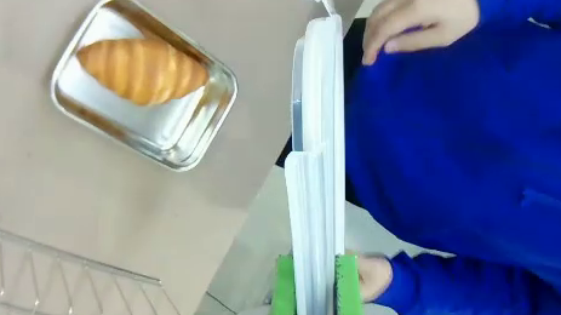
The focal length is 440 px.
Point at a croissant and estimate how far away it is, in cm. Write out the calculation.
Position in the image: (148, 72)
Opposite edges: (141, 39), (143, 105)
Apparent span = sqrt((143 - 141)**2 + (105 - 39)**2) = 66 px
Physical span ~ 6.9 cm
Depth = focal length * physical span / apparent span = 440 * 6.9 / 66 = 46.0 cm
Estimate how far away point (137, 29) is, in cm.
44.3
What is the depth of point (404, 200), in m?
0.547
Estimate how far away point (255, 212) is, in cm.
176.4
